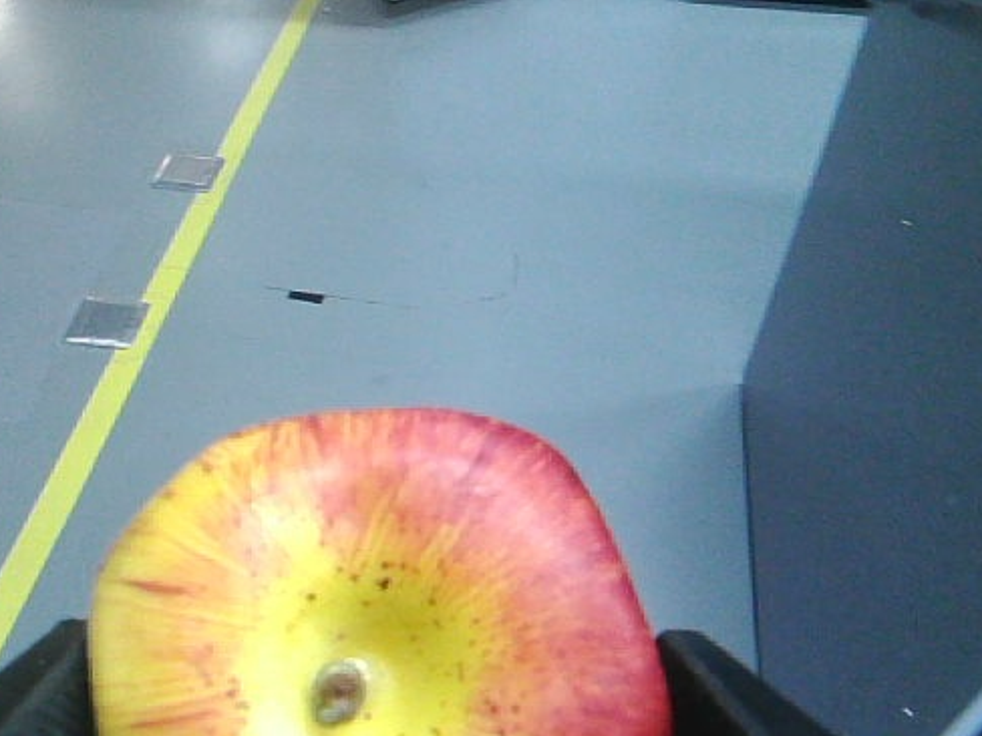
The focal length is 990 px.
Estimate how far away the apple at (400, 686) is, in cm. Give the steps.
Physical size ≈ 6.0 cm
Edge pixels: (96, 703), (661, 673)
Apparent size = sqrt((661 - 96)^2 + (703 - 673)^2) = 566 px
Distance from the camera = focal length * physical size / apparent size = 990 * 6.0 / 566 = 10.5 cm
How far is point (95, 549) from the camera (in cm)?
137.4
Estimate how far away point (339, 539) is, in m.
0.104
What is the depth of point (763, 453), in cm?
136.1
